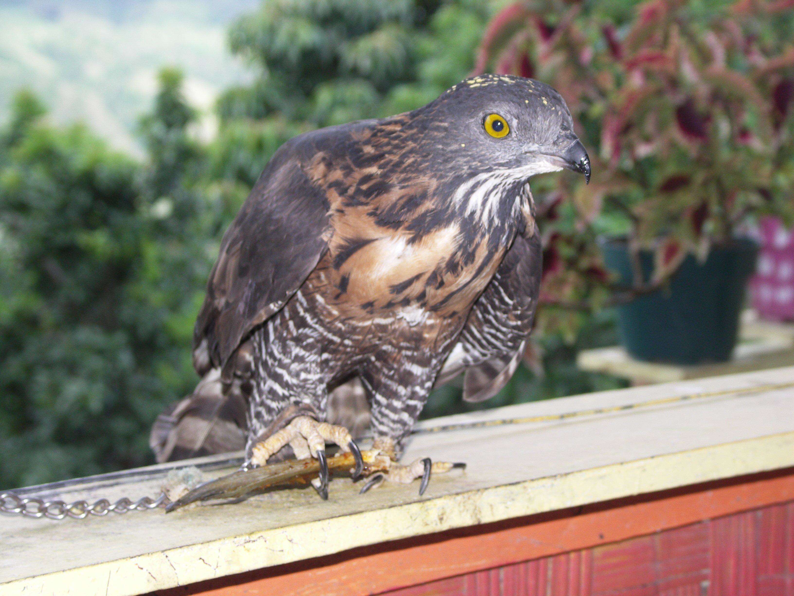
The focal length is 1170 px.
<question>From this vantage point, how far off is the bird of prey? No need to be exact.</question>
<answer>The bird of prey sits about 693 mm away.</answer>
<question>Quick check: how far is the black plant pot at pixel (685,305) from the bird of prey at pixel (377,275)? No need to be exact.</question>
<answer>That's roughly 630 mm.</answer>
<question>300 mm of clearance, enough for the bird of prey?</question>
<answer>yes</answer>
